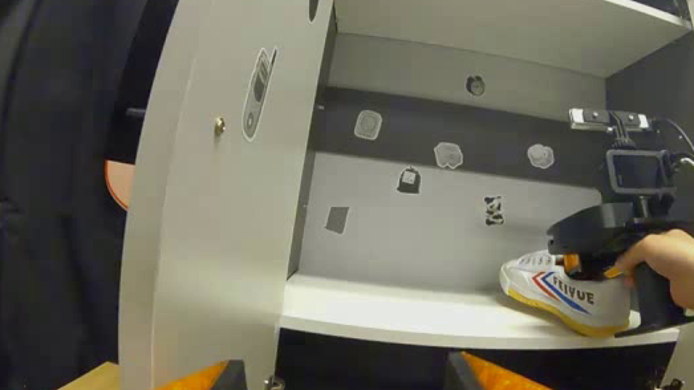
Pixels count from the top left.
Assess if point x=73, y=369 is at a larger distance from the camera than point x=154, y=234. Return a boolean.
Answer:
true
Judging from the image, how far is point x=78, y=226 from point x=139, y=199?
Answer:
933 millimetres
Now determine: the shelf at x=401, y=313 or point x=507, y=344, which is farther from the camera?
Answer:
the shelf at x=401, y=313
